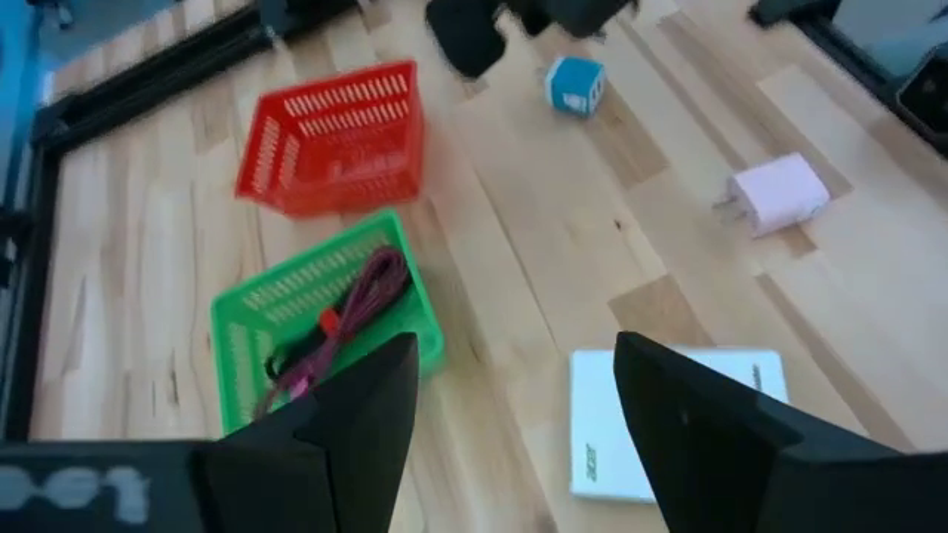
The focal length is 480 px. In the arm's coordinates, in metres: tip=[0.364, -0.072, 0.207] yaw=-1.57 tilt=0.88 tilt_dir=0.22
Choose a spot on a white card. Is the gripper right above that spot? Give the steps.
White card: at (605, 427)
Going straight down, the gripper lands at: (587, 464)
Error right in the image ≈ 0.013 m
Error up in the image ≈ 0.020 m
Image right, in the arm's axes = (cos(yaw), sin(yaw)) = (cos(-1.57), sin(-1.57)) = (0.001, -1.000)
Image up, in the arm's axes = (-sin(yaw), cos(yaw)) = (1.000, 0.001)
Move = error right × image right + error up × image up = 0.013 × (0.001, -1.000) + 0.020 × (1.000, 0.001) = (0.020, -0.013) m
New position = tip + move = (0.364, -0.072) + (0.020, -0.013) = (0.384, -0.085) m
Distance to move = √(0.020² + (-0.013)²) = 0.024 m
Lined up (within 0.02 m)? 0.024 ≥ 0.02, so no
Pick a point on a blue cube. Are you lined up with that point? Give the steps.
Blue cube: at (573, 83)
Going straight down, the gripper lands at: (587, 464)
Error right in the image ≈ 0.023 m, after correcting for the viewing angle (in raw pixels, the point is left of the landing spot)
Error up in the image ≈ 0.274 m
Image right, in the arm's axes = (cos(yaw), sin(yaw)) = (cos(-1.57), sin(-1.57)) = (0.001, -1.000)
Image up, in the arm's axes = (-sin(yaw), cos(yaw)) = (1.000, 0.001)
Move = error right × image right + error up × image up = 0.023 × (0.001, -1.000) + 0.274 × (1.000, 0.001) = (0.274, -0.023) m
New position = tip + move = (0.364, -0.072) + (0.274, -0.023) = (0.638, -0.095) m
Distance to move = √(0.274² + (-0.023)²) = 0.275 m
Lined up (within 0.02 m)? 0.275 ≥ 0.02, so no
